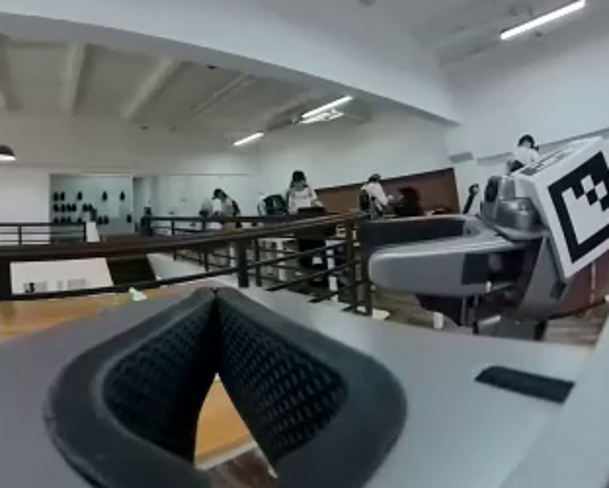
The spot at pixel x=418, y=153 — depth?
1: 2.69 m
2: 23.95 m
3: 11.56 m
4: 5.58 m
-> 4: 5.58 m
Need depth of the spot at pixel x=110, y=79 from the camera.
1: 1.89 m
2: 3.87 m
3: 2.71 m
-> 2: 3.87 m
Measure how far the spot at pixel x=367, y=147 and the spot at pixel x=151, y=92 are from each other.
1: 0.97 m
2: 2.09 m
3: 0.45 m
4: 4.49 m
-> 4: 4.49 m
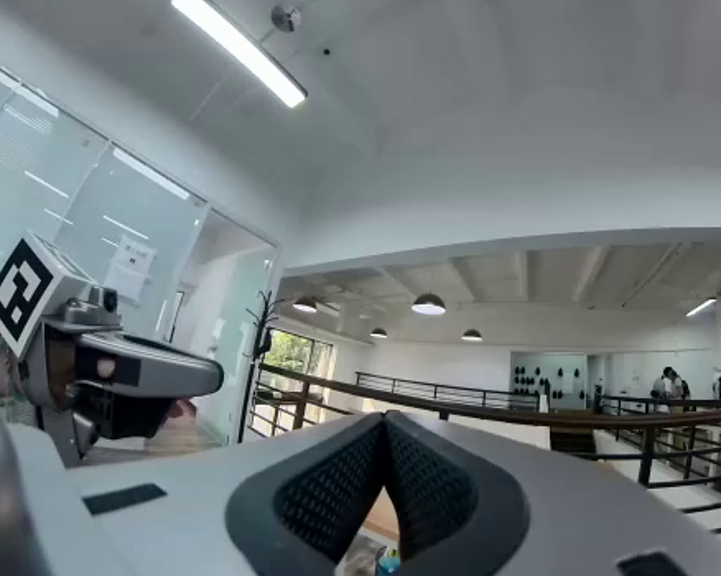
The spot at pixel x=466, y=168 — depth?
1: 4.14 m
2: 2.05 m
-> 2: 2.05 m
Need depth of the spot at pixel x=502, y=157 from the camera.
1: 1.04 m
2: 3.31 m
3: 1.85 m
-> 3: 1.85 m
Measure how far the spot at pixel x=466, y=168 and the spot at pixel x=236, y=175 are from each other.
1: 4.83 m
2: 2.49 m
3: 1.29 m
4: 9.35 m
-> 2: 2.49 m
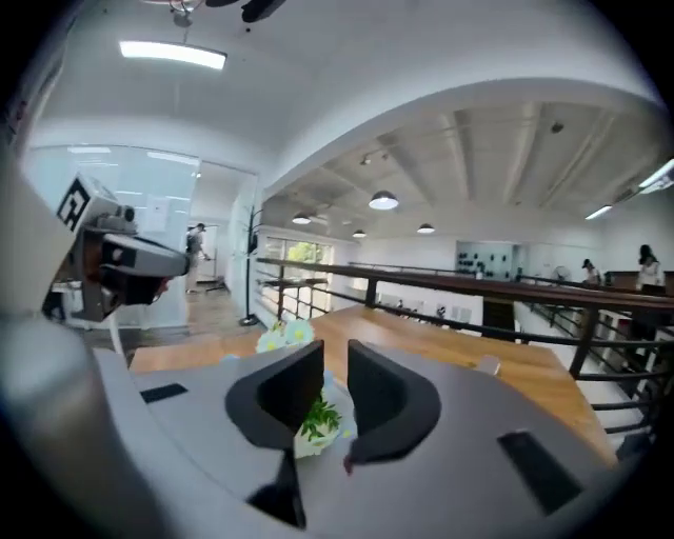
The spot at pixel x=253, y=322 — depth?
1: 0.66 m
2: 4.10 m
3: 2.23 m
4: 1.22 m
-> 3: 2.23 m
Need depth of the spot at pixel x=206, y=312 from the camera.
1: 2.39 m
2: 1.68 m
3: 3.40 m
-> 1: 2.39 m
Measure how far the spot at pixel x=369, y=331 and the spot at pixel x=206, y=312 are from each other.
1: 2.21 m
2: 3.17 m
-> 2: 3.17 m
